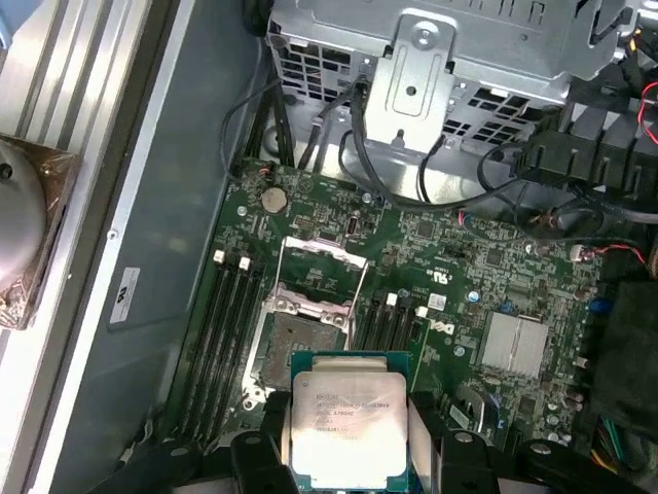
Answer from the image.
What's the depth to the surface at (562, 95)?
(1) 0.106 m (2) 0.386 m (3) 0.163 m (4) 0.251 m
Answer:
4
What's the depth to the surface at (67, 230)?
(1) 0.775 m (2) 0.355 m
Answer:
2
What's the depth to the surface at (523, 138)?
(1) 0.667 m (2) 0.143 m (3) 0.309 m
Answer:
3
